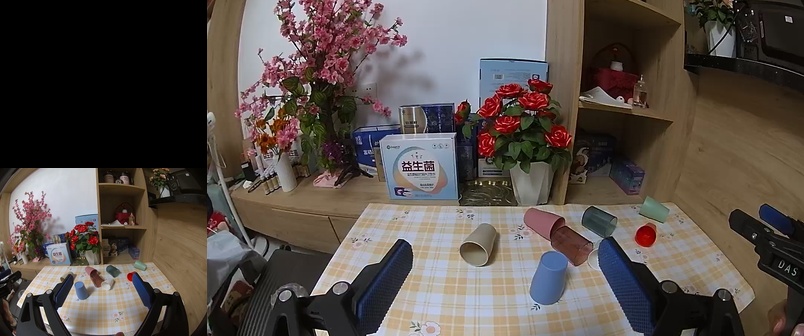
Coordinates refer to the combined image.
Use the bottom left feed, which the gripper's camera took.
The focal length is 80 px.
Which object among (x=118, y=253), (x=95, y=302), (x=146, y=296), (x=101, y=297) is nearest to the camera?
(x=146, y=296)

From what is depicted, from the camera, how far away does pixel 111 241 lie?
2.874ft

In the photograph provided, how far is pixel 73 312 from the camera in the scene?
1.075ft

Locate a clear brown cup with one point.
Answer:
(96, 279)

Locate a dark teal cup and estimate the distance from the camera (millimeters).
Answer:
[112,271], 577 millimeters

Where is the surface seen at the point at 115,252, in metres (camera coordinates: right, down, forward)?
(0.156, -0.022, 0.928)

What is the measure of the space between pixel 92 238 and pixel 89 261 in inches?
10.26

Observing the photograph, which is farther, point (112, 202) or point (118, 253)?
point (118, 253)

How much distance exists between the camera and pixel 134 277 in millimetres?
106

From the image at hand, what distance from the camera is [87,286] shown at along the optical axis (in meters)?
0.512

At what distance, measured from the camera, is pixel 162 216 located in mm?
485

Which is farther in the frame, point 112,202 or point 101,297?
point 112,202

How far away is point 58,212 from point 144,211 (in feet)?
3.385

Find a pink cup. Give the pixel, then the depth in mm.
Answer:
(90, 270), 580 mm

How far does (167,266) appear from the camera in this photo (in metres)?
0.487

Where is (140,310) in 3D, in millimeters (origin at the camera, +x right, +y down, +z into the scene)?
(203, 301, 306)

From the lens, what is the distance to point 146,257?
72.6 centimetres

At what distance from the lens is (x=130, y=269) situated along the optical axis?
26.22 inches

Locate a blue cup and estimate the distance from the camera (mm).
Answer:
(81, 290), 385 mm

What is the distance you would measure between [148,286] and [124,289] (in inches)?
17.63

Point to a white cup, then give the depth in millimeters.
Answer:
(107, 284), 477 millimeters

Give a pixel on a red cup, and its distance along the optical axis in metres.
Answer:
(130, 276), 0.547 metres

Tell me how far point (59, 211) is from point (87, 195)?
42.3 cm
